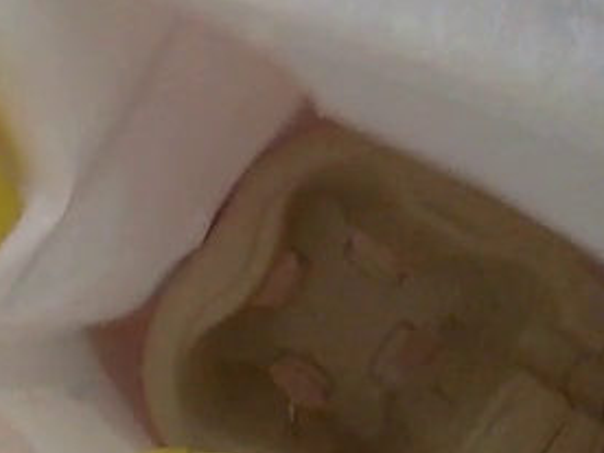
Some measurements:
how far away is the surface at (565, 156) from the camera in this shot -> approximately 0.359 m
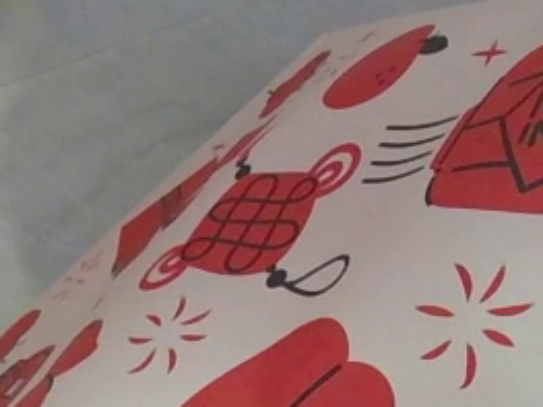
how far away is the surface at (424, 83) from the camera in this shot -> approximately 0.201 m
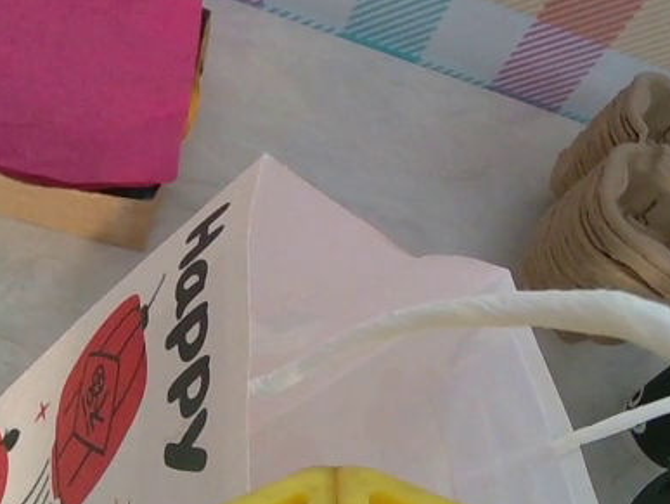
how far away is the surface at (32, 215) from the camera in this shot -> approximately 0.437 m
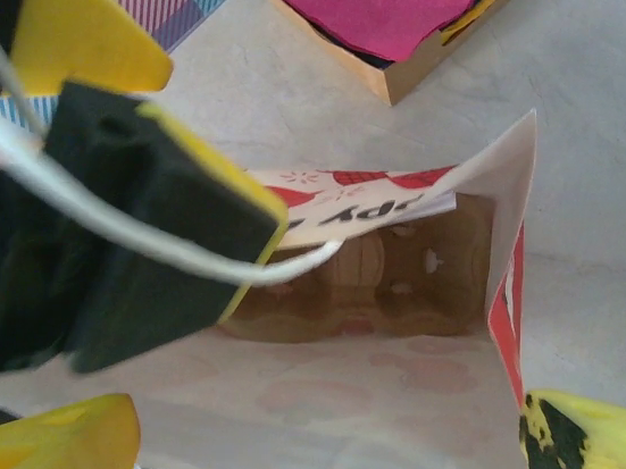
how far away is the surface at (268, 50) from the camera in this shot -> approximately 0.494 m
